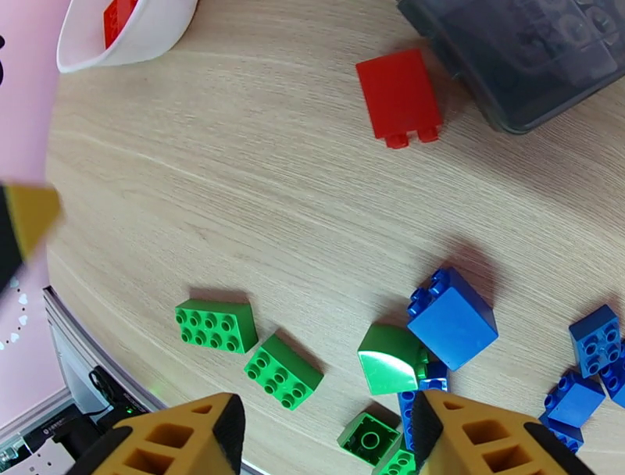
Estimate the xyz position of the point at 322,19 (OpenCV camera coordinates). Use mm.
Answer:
(0, -137, 163)

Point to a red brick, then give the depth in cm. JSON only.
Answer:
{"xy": [399, 93], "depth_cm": 13.2}

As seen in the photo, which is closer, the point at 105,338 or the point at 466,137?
the point at 466,137

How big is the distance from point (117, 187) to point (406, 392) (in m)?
0.298

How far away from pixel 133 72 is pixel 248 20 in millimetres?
130

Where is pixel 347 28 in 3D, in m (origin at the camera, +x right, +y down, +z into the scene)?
(0.014, -0.127, 0.160)

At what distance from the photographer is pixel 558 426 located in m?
0.149

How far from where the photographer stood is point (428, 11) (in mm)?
95

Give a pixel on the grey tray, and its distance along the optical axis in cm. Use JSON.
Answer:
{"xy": [531, 69], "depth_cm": 8.6}

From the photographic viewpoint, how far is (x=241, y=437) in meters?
0.088

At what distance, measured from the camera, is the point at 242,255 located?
0.732 ft

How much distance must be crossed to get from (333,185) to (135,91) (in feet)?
0.676

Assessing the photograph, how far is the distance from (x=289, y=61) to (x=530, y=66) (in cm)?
14.1

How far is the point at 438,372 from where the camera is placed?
176 mm

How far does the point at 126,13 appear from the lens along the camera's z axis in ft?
0.587

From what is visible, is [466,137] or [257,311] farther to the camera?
[257,311]

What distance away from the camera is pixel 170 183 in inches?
9.24

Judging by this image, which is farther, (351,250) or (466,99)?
(351,250)

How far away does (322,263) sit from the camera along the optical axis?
20.2 cm
